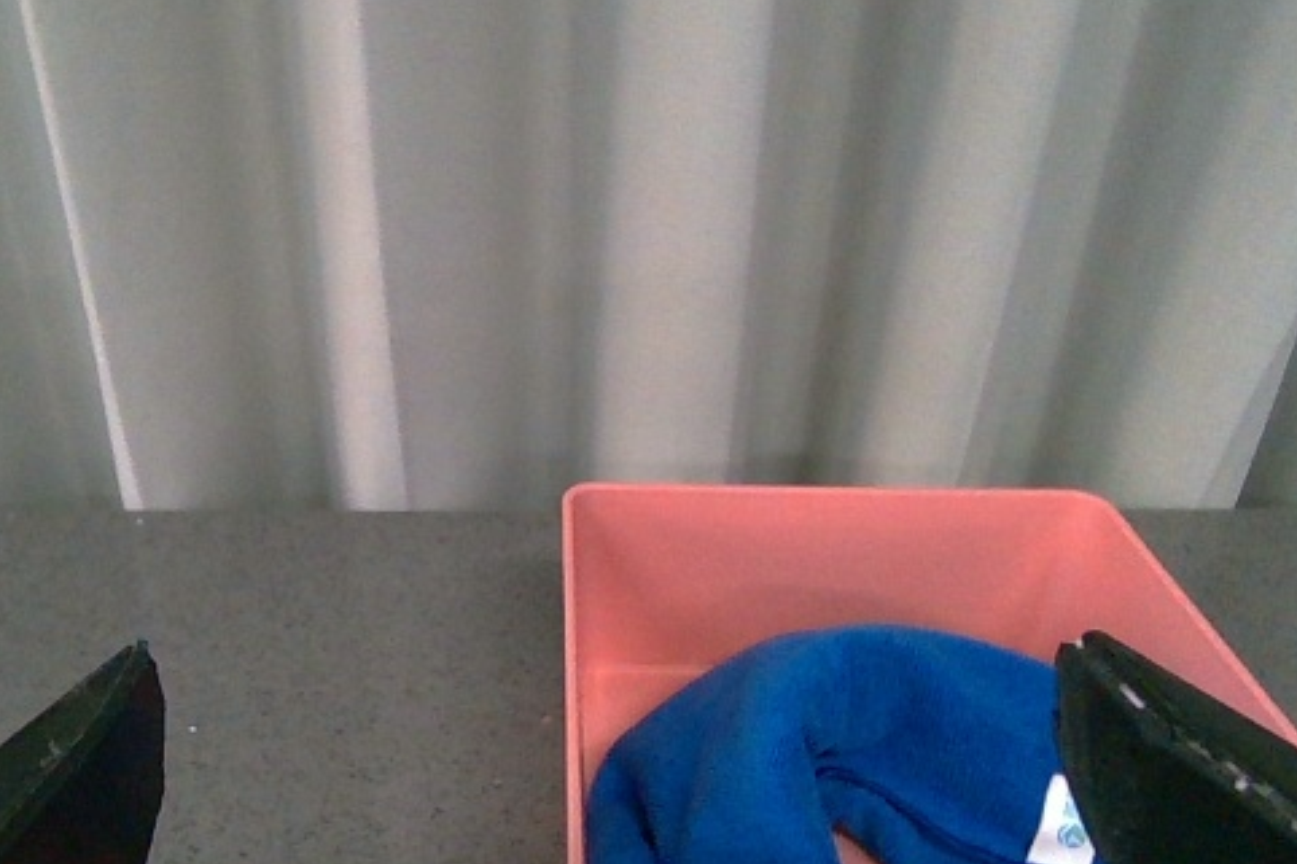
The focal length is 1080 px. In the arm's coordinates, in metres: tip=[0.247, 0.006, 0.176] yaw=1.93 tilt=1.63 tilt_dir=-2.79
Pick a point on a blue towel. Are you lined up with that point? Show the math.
Blue towel: pixel (797, 816)
Spot straight below the gripper: below the image
Offset right in the image ~ 0.089 m
Offset up in the image ~ 0.183 m
Image right, in the arm's axes = (cos(yaw), sin(yaw)) = (cos(1.93), sin(1.93)) = (-0.352, 0.936)
Image up, in the arm's axes = (-sin(yaw), cos(yaw)) = (-0.936, -0.352)
Move = offset right * image right + offset up * image up = 0.089 * (-0.352, 0.936) + 0.183 * (-0.936, -0.352) = (-0.203, 0.019) m
Target = tip + move = (0.247, 0.006) + (-0.203, 0.019) = (0.044, 0.025) m
Length of the move = sqrt((-0.203)**2 + 0.019**2) = 0.204 m
Lined up (within 0.02 m)? 0.204 >= 0.02, so no
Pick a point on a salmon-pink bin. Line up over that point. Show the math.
Salmon-pink bin: pixel (819, 536)
Spot straight below the gripper: below the image
Offset right in the image ~ 0.138 m
Offset up in the image ~ 0.345 m
Image right, in the arm's axes = (cos(yaw), sin(yaw)) = (cos(1.93), sin(1.93)) = (-0.352, 0.936)
Image up, in the arm's axes = (-sin(yaw), cos(yaw)) = (-0.936, -0.352)
Move = offset right * image right + offset up * image up = 0.138 * (-0.352, 0.936) + 0.345 * (-0.936, -0.352) = (-0.371, 0.008) m
Target = tip + move = (0.247, 0.006) + (-0.371, 0.008) = (-0.124, 0.014) m
Length of the move = sqrt((-0.371)**2 + 0.008**2) = 0.371 m
Lined up to begin with (within 0.02 m)? 0.371 >= 0.02, so no
